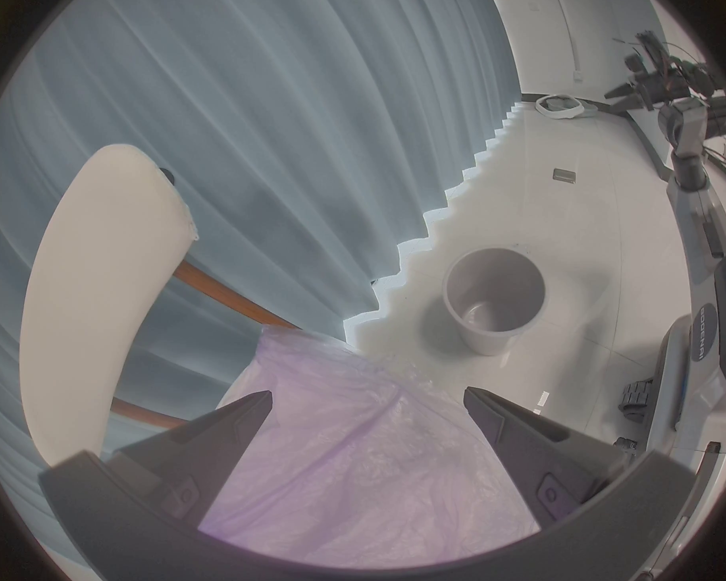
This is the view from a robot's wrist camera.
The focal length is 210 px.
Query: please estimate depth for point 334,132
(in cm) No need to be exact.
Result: 47 cm
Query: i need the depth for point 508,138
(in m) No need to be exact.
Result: 0.97 m
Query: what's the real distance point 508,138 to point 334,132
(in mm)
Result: 1270 mm
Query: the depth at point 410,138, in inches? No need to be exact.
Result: 25 in
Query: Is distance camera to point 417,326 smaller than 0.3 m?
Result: nope
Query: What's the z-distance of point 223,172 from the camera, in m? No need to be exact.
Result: 0.32 m
